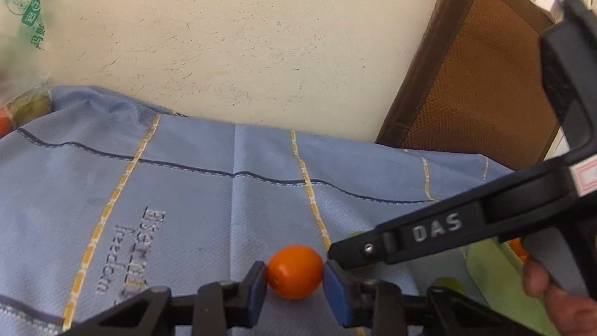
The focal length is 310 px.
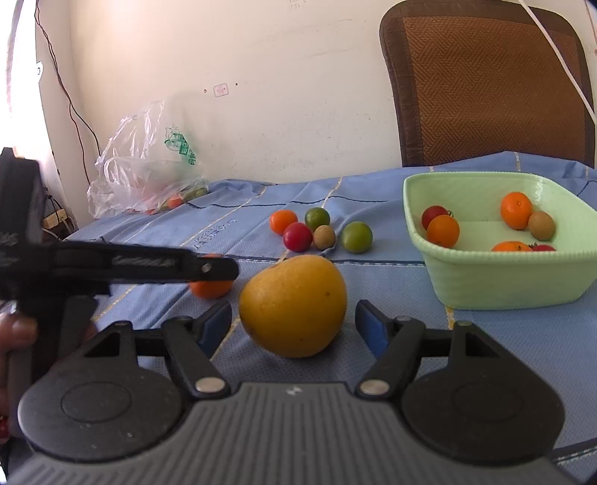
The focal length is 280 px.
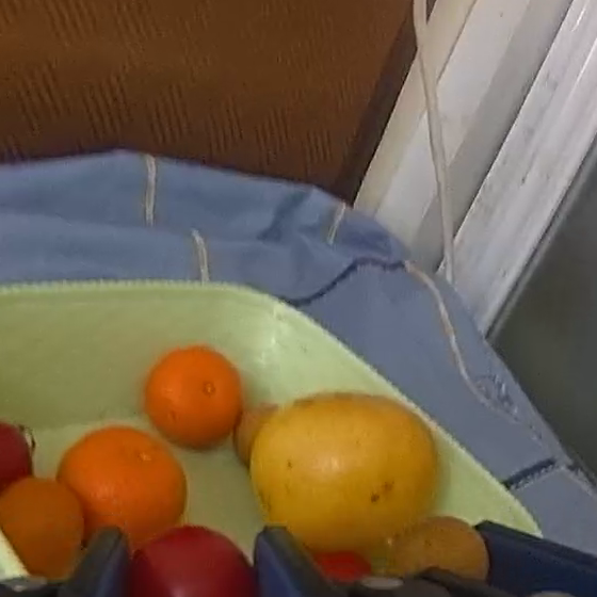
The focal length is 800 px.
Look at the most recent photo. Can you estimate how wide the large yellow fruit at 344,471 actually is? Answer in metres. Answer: 0.063 m
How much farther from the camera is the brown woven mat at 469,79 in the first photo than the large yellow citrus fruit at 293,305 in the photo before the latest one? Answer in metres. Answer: 0.205 m
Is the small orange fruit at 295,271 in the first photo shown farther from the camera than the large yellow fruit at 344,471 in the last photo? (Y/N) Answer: N
